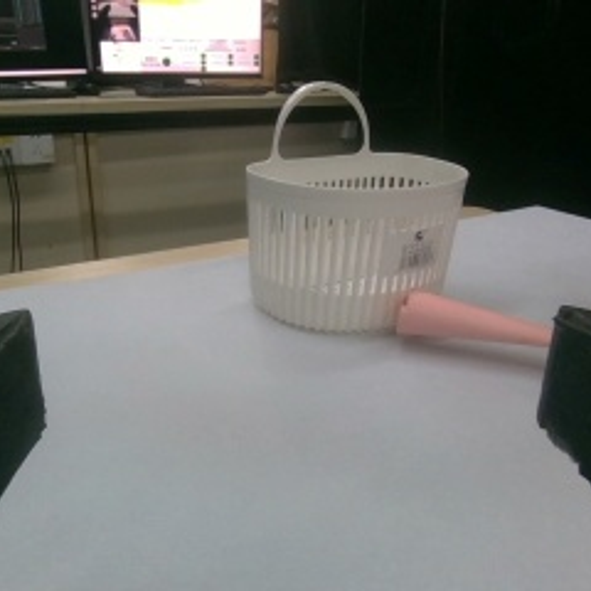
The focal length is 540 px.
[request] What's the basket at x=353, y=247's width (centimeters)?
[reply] 14 centimeters
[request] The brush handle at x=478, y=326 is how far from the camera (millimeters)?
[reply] 321 millimeters
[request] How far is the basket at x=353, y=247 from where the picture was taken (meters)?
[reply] 0.33 meters
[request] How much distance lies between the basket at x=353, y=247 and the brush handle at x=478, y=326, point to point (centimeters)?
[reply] 9 centimeters
